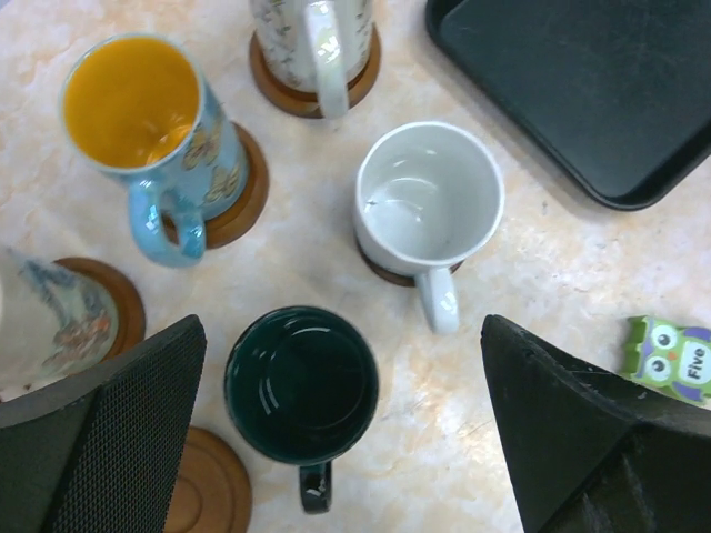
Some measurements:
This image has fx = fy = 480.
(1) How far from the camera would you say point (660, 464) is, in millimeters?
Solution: 68
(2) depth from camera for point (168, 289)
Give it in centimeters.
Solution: 37
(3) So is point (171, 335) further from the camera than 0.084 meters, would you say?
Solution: Yes
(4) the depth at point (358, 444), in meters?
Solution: 0.35
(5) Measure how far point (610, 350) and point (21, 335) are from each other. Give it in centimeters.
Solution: 38
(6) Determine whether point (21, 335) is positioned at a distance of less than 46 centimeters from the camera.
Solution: Yes
